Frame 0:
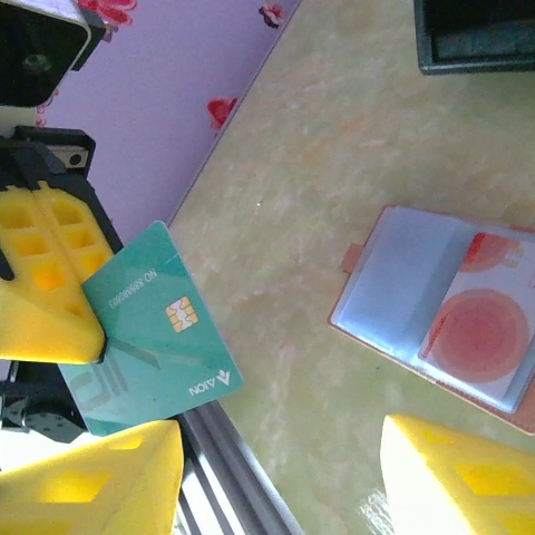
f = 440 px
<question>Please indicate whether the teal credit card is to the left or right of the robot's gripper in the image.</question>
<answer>Left.</answer>
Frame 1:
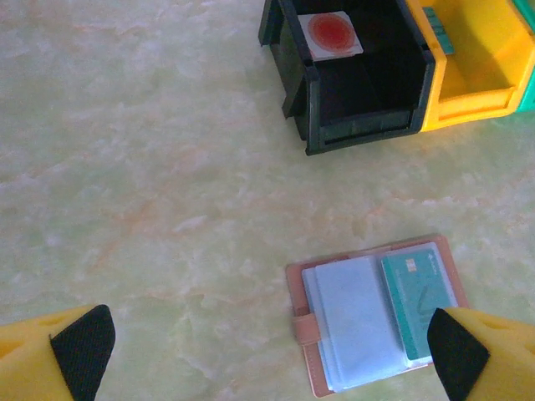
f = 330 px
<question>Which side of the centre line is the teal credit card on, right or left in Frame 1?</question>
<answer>Right.</answer>
